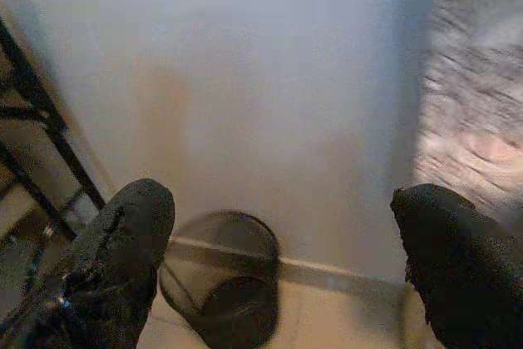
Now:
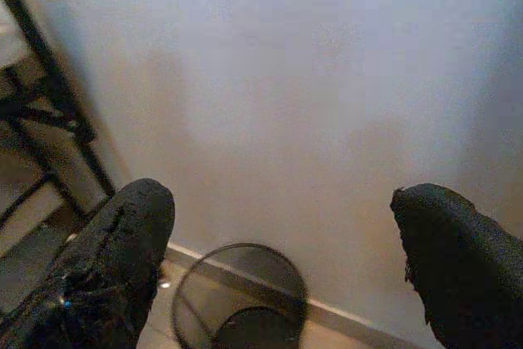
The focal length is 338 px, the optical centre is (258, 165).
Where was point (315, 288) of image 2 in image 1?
[288, 247]
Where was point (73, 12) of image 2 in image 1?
[42, 7]
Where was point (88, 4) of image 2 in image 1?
out of view
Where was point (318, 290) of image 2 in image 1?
[291, 248]
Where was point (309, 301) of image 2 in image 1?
[283, 260]
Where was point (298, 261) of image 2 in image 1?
[269, 222]
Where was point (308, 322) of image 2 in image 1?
[285, 283]
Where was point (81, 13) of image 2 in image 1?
[50, 7]
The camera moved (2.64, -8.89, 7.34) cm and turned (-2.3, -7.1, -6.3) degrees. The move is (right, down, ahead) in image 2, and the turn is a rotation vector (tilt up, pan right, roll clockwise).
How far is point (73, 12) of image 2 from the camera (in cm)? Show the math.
Same point in image 1: (42, 7)
Lens distortion: small
With the camera's turn undone = (42, 7) rotated by (2.3, 7.1, 6.3) degrees = (111, -19)
Parallax in x = 111 - 73 = 38 px
Pixels from centre = 111 - 258 = -147 px
Depth = (focal length × move right - pixels from centre × move ahead) / parallax = (338 × 2.64 - (-147) × 7.34) / 38 = (892.32 - (-1078.98)) / 38 = 1971.3 / 38 = 51.9 cm
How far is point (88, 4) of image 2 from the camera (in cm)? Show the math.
Same point in image 1: out of view, so can't triangulate
Depth ≈ 49.7 cm
